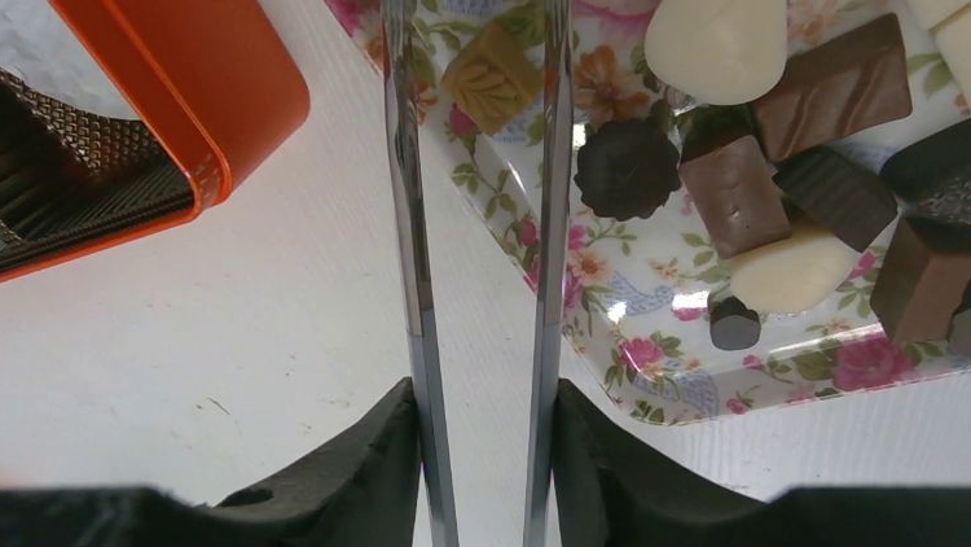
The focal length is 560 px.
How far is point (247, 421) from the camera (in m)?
0.342
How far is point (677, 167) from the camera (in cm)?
15.2
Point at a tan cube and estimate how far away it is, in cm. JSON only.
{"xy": [493, 75], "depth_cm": 14.9}
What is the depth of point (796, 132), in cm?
14.3
